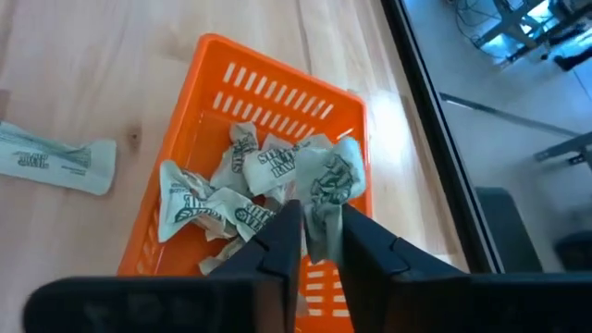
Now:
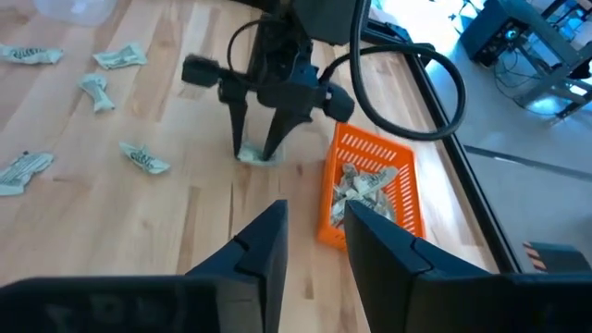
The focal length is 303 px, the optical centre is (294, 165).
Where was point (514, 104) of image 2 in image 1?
[471, 45]
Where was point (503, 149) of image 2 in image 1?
[456, 92]
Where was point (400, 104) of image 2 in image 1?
[352, 26]
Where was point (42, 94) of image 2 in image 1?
out of view
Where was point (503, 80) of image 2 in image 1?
[463, 18]
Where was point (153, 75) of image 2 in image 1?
out of view
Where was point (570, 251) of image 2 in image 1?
[502, 193]
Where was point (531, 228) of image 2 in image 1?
[473, 173]
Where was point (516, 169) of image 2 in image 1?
[466, 113]
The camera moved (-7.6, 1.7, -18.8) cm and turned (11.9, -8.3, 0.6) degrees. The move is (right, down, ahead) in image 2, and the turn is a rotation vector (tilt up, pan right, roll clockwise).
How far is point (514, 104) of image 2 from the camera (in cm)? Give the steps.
Same point in image 1: (471, 45)
Lens distortion: small
Without the rotation = (471, 45) rotated by (-11.9, 8.3, -0.6) degrees = (521, 103)
Disparity in x = 521 - 514 = 7 px, too small to triangulate
Depth ≈ 289.1 cm
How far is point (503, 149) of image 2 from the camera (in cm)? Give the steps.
Same point in image 1: (456, 92)
Lens distortion: small
Without the rotation = (456, 92) rotated by (-11.9, 8.3, -0.6) degrees = (511, 151)
Disparity in x = 511 - 503 = 8 px, too small to triangulate
Depth ≈ 233.2 cm
